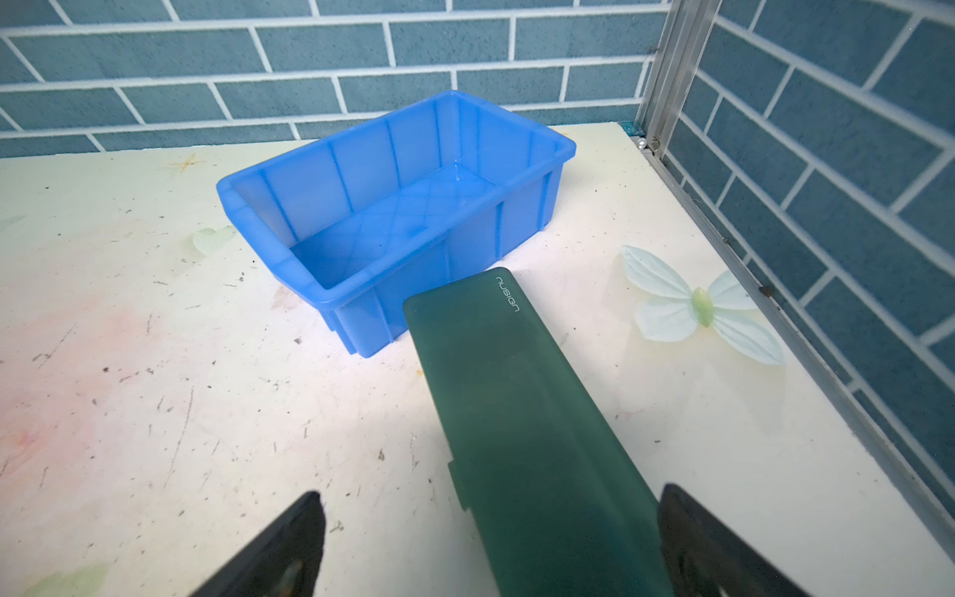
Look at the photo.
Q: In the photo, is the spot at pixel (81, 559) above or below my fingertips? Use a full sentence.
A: The spot at pixel (81, 559) appears below the fingertips in the photo.
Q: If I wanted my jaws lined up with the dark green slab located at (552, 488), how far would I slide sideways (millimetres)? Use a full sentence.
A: Lining my fingers up with the dark green slab located at (552, 488) takes a sideways move of 31mm to the right.
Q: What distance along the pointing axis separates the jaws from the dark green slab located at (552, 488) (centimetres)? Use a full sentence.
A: The axial distance from the jaws to the dark green slab located at (552, 488) is 3.4cm.
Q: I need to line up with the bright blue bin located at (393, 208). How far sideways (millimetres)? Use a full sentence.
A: To be in line with the bright blue bin located at (393, 208), the fingertips should slide 76mm to the left.
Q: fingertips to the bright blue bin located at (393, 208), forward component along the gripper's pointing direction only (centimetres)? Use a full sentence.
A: Measured along the approach axis, the fingertips are short of the bright blue bin located at (393, 208) by 23.1cm.
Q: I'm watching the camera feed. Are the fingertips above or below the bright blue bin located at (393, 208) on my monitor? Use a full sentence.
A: The fingertips appear below the bright blue bin located at (393, 208) in the picture.
